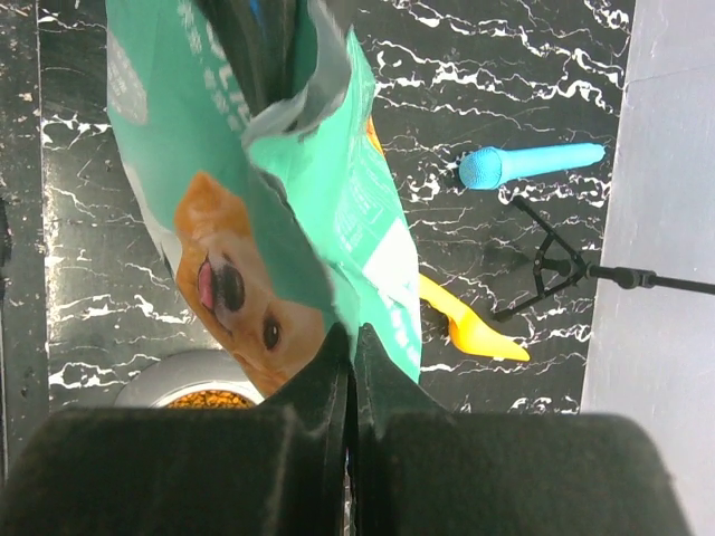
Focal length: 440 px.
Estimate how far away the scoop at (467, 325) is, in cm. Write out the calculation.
Real span: about 4.6 cm
Endpoints: (453, 344), (476, 314)
Span in the image = sqrt((476 - 453)^2 + (344 - 314)^2) = 38 px
Depth = focal length * real span / span in the image = 440 * 4.6 / 38 = 53.3 cm
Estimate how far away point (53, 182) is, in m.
0.363
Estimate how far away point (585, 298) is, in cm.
66.4
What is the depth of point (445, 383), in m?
0.571
